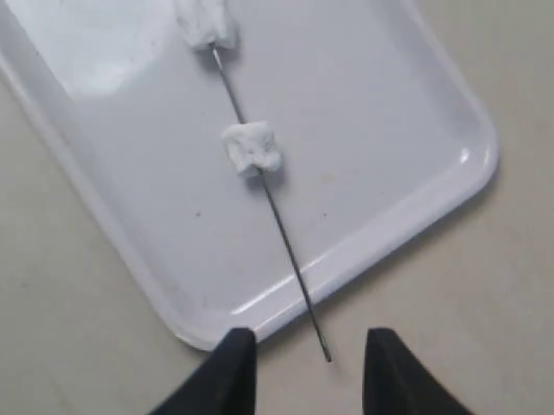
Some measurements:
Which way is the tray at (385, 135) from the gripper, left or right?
right
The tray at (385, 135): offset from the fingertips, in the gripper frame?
0.040 m to the right, 0.023 m up, 0.171 m forward
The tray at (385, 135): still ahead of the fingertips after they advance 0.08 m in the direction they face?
yes
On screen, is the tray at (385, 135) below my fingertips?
no
